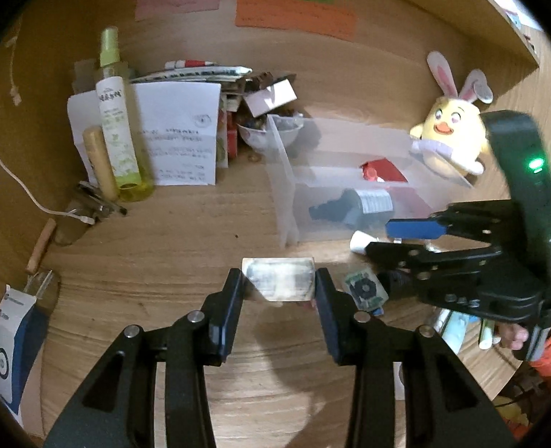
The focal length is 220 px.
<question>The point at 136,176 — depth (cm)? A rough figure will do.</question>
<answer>23</answer>
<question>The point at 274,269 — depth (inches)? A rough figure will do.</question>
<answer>5</answer>
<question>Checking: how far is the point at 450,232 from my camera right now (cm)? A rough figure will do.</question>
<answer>14</answer>
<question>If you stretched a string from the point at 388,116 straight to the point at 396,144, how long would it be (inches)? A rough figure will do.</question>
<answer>5</answer>
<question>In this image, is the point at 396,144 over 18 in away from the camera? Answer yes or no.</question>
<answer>No</answer>
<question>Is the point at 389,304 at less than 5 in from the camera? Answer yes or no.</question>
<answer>No</answer>
